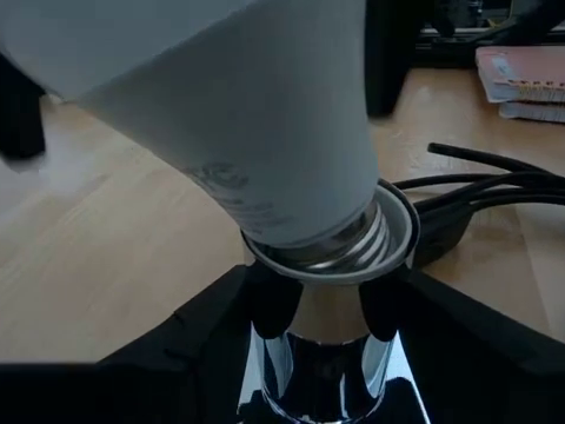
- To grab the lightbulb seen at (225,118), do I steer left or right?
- Measured against the claw, the lightbulb seen at (225,118) lies left.
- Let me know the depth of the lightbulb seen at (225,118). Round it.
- The depth of the lightbulb seen at (225,118) is 5 cm.
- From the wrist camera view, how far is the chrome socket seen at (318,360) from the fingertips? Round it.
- The distance separating the chrome socket seen at (318,360) from the fingertips is 2 cm.
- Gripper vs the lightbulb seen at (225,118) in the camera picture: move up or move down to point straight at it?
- In the camera picture, the vertical way to aim at the lightbulb seen at (225,118) is up.
